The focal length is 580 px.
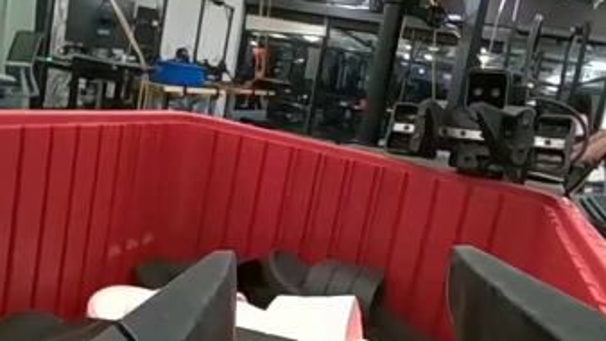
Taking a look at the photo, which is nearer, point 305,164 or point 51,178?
point 51,178

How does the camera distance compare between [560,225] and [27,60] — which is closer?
[560,225]

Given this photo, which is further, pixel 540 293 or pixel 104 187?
pixel 104 187

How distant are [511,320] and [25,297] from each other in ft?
1.58

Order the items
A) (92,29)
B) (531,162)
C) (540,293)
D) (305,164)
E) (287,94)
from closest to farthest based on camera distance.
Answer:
(540,293)
(531,162)
(305,164)
(92,29)
(287,94)

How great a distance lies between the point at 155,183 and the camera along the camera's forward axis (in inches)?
25.15

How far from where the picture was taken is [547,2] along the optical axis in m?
5.70

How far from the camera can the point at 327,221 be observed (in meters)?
0.64

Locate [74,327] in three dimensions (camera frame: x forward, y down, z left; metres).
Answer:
(0.442, 0.121, 0.176)

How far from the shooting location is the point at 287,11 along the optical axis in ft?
20.61

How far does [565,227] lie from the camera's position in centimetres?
45.8

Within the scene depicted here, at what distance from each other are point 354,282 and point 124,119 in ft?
0.91

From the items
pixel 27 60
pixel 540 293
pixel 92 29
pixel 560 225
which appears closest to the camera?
pixel 540 293

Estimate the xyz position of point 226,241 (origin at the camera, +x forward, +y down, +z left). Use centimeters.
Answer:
(67.3, 8.2, 8.9)

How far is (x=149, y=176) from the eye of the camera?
62.4cm

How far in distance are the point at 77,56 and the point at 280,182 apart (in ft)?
13.39

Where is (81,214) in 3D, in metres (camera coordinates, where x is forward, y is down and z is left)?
(0.528, 0.040, 0.204)

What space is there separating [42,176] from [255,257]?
0.27m

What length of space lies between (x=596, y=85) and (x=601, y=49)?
34.5cm

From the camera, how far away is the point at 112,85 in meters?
4.64

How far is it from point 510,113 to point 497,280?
1.602 feet

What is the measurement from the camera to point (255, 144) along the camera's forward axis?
0.66 meters

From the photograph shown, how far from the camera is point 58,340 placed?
40.8cm
